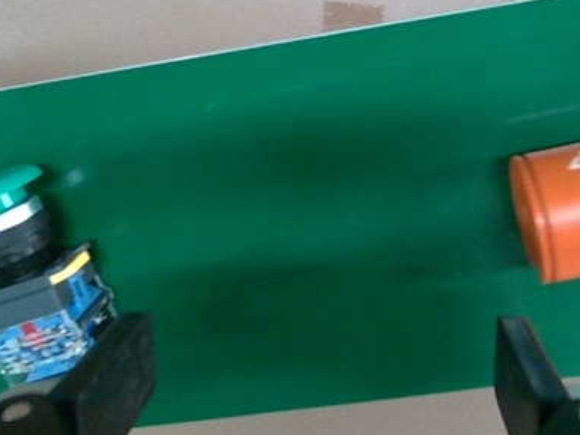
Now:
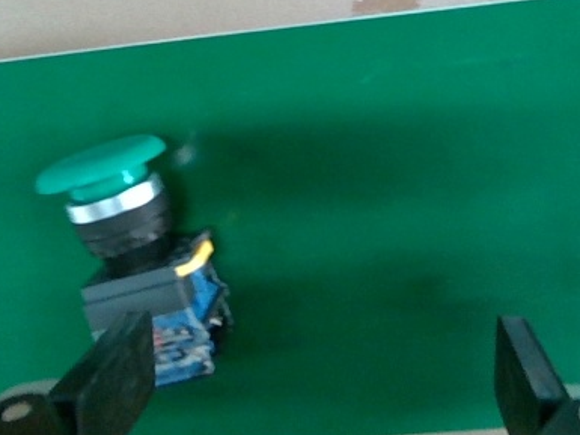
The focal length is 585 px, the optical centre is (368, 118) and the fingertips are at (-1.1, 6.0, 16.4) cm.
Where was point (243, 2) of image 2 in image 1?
[225, 21]
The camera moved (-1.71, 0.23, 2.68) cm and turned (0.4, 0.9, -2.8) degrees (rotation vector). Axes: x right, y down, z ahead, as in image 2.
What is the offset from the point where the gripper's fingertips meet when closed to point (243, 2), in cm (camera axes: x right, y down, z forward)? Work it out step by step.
In image 1: (225, 21)
Lens distortion: small
Without the rotation = (225, 21) rotated by (-0.4, -0.9, 2.8) degrees = (220, 18)
Shift in x = 220 − 243 = -23 px
Pixels from centre = 220 − 368 = -148 px
Depth = (focal length × move right − pixels from centre × move ahead) ÷ shift = (585 × (-1.71) − (-148) × 2.68) ÷ (-23) = (-1000.35 − (-396.64)) ÷ (-23) = -603.71 ÷ (-23) = 26.2 cm
Right of the camera = (x − centre x) × depth ÷ focal length = (243 − 368) × 26.2 ÷ 585 = -5.6 cm
Down from the camera = (y − centre y) × depth ÷ focal length = (2 − 118) × 26.2 ÷ 585 = -5.2 cm
Offset = (right, down, depth) − fingertips = (-5.6, -5.2, 26.2) − (-1.1, 6.0, 16.4) = (-4.5, -11.2, 9.8) cm
Would closing now pinch that exact spot? no
